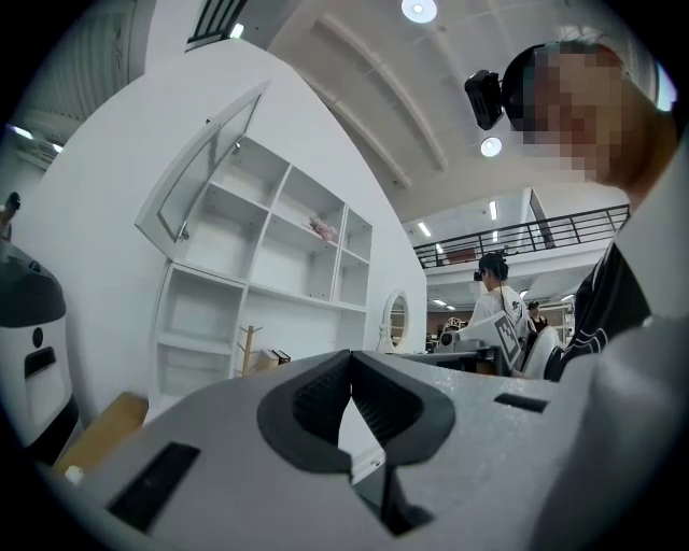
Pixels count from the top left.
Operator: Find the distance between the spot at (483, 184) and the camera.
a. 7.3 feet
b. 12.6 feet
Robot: b. 12.6 feet
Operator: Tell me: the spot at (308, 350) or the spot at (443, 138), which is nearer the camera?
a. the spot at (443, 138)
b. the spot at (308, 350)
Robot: b. the spot at (308, 350)
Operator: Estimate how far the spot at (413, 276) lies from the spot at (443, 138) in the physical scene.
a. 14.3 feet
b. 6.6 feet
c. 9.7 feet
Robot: a. 14.3 feet
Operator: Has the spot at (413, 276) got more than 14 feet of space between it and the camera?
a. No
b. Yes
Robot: a. No
